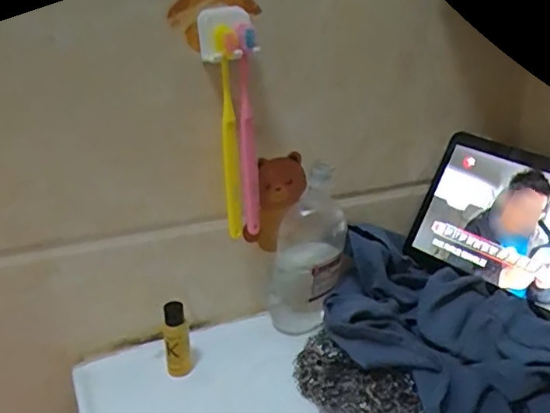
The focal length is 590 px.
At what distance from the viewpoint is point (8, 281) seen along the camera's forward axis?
1.617 ft

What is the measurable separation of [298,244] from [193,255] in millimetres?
99

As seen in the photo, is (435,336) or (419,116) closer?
(435,336)

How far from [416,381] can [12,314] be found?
13.64 inches

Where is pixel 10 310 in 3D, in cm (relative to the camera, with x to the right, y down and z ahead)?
(-22.7, 8.9, 50.3)

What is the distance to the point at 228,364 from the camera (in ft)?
1.754

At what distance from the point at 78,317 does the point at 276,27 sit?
31.3 cm

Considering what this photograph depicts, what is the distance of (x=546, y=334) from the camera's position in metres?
0.499

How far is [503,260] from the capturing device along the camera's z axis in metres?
0.559

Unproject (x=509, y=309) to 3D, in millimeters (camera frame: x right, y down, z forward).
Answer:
(208, 91, 519)

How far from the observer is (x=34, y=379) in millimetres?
541

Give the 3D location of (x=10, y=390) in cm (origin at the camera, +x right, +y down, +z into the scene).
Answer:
(-24.1, 16.8, 53.4)

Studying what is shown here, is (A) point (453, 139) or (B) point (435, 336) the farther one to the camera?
(A) point (453, 139)

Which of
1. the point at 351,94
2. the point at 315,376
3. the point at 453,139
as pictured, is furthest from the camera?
the point at 453,139

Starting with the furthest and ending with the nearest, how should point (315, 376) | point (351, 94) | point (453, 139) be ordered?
point (453, 139) > point (351, 94) > point (315, 376)

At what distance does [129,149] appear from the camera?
1.727 feet

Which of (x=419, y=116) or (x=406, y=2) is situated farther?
(x=419, y=116)

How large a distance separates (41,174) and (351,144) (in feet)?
0.933

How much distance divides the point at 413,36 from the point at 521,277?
0.248m

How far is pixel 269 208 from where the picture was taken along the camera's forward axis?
56.5 centimetres

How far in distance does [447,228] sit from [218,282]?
24.0cm

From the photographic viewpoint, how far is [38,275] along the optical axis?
50.1 centimetres

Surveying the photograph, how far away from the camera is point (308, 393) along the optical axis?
490 mm
